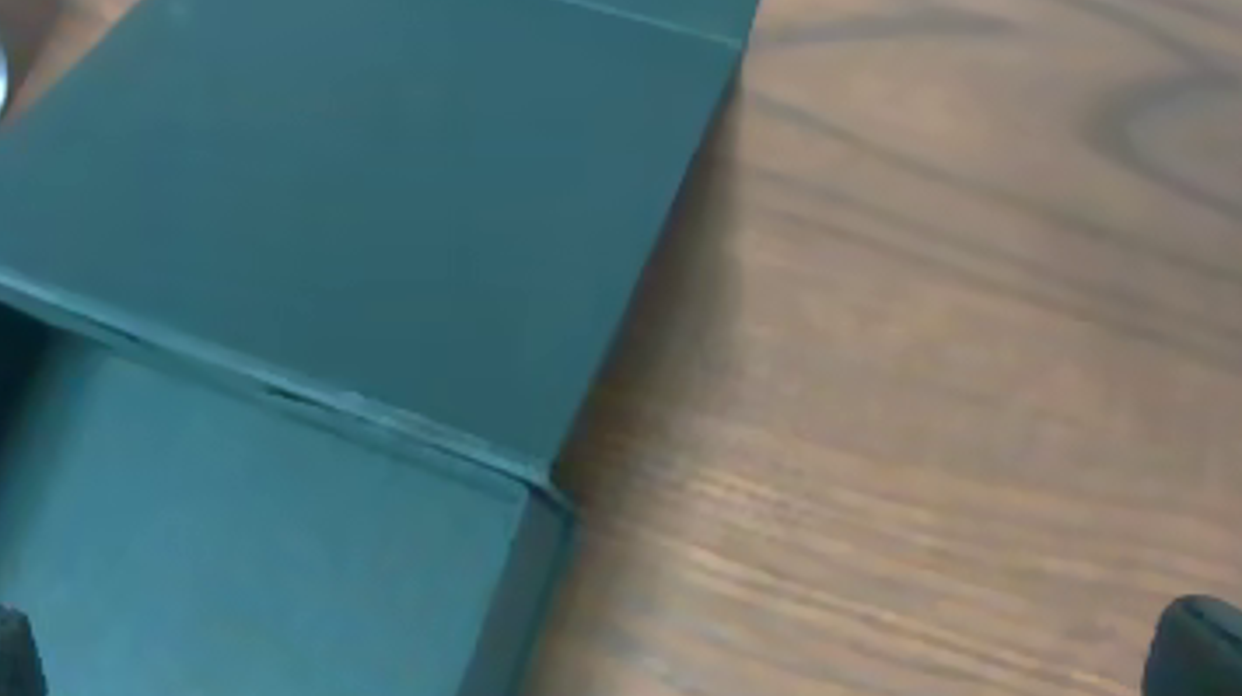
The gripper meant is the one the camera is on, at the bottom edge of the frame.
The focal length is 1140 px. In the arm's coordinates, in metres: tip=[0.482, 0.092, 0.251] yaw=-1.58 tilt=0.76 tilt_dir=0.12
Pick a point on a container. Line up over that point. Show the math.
Container: pixel (225, 578)
Spot straight below the gripper: (683, 666)
Gap right in the image ≈ -0.144 m
Gap up in the image ≈ 0.025 m
Image right, in the arm's axes = (cos(yaw), sin(yaw)) = (cos(-1.58), sin(-1.58)) = (-0.009, -1.000)
Image up, in the arm's axes = (-sin(yaw), cos(yaw)) = (1.000, -0.009)
Move = gap right * image right + gap up * image up = -0.144 * (-0.009, -1.000) + 0.025 * (1.000, -0.009) = (0.026, 0.144) m
New position = tip + move = (0.482, 0.092) + (0.026, 0.144) = (0.508, 0.236) m
Distance to move = sqrt(0.026^2 + 0.144^2) = 0.146 m
Already lined up (within 0.02 m)? 0.146 >= 0.02, so no
